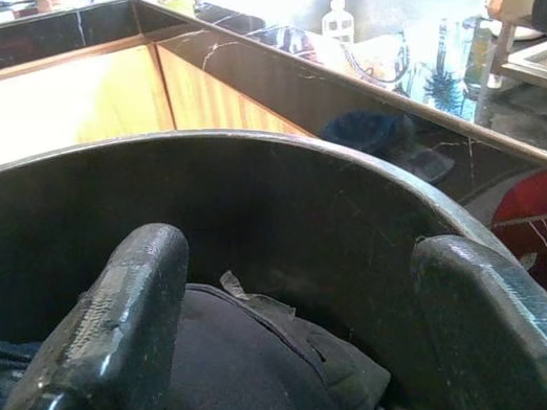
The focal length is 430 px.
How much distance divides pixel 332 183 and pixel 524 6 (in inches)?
7.66

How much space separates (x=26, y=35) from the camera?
92.6 cm

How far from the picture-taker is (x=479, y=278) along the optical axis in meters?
0.076

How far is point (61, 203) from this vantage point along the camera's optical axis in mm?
258

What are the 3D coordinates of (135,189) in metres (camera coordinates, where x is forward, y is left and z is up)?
(0.261, 0.085, 0.009)

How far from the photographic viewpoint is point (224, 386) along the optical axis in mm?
179

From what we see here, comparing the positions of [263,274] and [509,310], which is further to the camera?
[263,274]

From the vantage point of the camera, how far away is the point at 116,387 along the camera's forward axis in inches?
2.24

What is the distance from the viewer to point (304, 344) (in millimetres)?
216

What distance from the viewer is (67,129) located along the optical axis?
1.001 meters

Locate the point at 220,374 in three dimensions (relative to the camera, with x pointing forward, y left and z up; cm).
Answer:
(18.3, 2.3, -7.3)

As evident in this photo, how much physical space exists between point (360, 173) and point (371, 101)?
249 mm

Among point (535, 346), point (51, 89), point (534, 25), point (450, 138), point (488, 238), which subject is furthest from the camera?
point (51, 89)

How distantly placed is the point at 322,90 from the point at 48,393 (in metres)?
0.483

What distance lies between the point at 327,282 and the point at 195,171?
10.4 cm

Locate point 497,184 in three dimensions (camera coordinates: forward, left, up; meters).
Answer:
(0.336, -0.174, 0.016)

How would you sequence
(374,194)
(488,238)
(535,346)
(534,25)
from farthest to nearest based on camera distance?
1. (534,25)
2. (374,194)
3. (488,238)
4. (535,346)

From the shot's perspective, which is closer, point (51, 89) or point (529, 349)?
point (529, 349)

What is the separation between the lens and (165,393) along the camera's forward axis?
8.0 cm

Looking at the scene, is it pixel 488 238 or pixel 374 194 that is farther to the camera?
pixel 374 194

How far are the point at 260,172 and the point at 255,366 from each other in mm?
103

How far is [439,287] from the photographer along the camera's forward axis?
8.9 cm

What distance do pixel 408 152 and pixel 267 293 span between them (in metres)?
0.207
